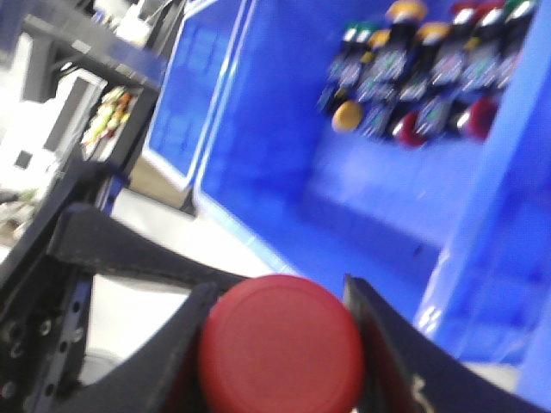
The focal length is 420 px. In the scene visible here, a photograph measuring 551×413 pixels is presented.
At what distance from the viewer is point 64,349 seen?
0.160 meters

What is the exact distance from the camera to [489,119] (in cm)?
38.3

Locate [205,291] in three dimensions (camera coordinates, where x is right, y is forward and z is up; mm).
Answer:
(-17, 106, -24)

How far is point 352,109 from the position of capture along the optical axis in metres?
0.558

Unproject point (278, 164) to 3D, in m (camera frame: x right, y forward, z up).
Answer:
(0.008, 0.621, 0.047)

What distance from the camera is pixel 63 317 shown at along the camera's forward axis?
156 millimetres

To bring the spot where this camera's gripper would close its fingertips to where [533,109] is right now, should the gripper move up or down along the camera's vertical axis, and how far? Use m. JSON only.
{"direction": "up", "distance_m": 0.071}

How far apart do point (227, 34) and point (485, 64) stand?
2.150ft

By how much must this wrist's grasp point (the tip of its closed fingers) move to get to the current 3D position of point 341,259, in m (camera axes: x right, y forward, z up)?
(0.079, 0.392, -0.043)

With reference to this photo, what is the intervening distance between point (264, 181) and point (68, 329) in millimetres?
467

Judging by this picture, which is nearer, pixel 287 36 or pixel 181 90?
pixel 287 36

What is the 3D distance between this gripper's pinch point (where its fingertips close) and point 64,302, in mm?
89

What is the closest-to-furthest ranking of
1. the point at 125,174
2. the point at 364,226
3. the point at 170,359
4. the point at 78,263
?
the point at 170,359, the point at 78,263, the point at 125,174, the point at 364,226

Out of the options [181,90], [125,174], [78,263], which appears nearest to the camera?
[78,263]

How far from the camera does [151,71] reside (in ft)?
3.520

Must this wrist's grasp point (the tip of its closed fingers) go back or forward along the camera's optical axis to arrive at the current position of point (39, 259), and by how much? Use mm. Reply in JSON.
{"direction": "forward", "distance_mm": 38}

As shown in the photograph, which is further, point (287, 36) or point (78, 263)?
point (287, 36)

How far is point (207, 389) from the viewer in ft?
0.284

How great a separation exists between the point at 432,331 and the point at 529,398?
0.049 meters

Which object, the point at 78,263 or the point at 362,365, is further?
the point at 78,263

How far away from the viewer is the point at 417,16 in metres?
0.453

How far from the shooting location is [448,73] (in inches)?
16.52

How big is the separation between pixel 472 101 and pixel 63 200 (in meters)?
0.365

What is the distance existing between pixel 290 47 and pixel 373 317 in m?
0.551

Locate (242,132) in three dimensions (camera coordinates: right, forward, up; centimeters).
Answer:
(-4.2, 58.6, 8.8)

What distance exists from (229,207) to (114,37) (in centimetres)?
65.9

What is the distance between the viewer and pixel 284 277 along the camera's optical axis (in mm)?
104
